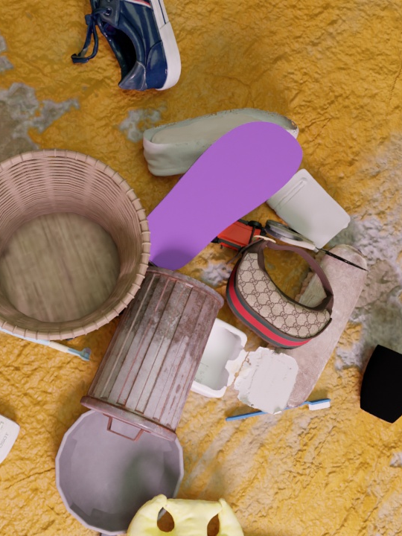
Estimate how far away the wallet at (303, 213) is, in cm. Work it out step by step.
Opposite edges: (284, 185), (334, 236)
True size across the line of sight ≈ 11.2 cm
Size in pixels = √((334 − 284)² + (236 − 185)²) = 71 px
Focal length ≈ 680 px
Depth = focal length × true size / size in pixels = 680 × 11.2 / 71 = 107.3 cm
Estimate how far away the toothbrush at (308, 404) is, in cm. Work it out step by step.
Opposite edges: (225, 419), (331, 402)
True size across the line of sight ≈ 16.0 cm
Size in pixels = √((331 − 225)² + (419 − 402)²) = 107 px
Depth = focal length × true size / size in pixels = 680 × 16.0 / 107 = 101.7 cm
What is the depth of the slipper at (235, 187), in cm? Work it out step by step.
Opposite edges: (149, 257), (297, 139)
True size across the line of sight ≈ 26.3 cm
Size in pixels = √((297 − 149)² + (257 − 139)²) = 189 px
Depth = focal length × true size / size in pixels = 680 × 26.3 / 189 = 94.6 cm
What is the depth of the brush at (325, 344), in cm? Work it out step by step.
Opposite edges: (361, 255), (286, 405)
True size across the line of sight ≈ 25.3 cm
Size in pixels = √((361 − 286)² + (405 − 255)²) = 168 px
Depth = focal length × true size / size in pixels = 680 × 25.3 / 168 = 102.4 cm
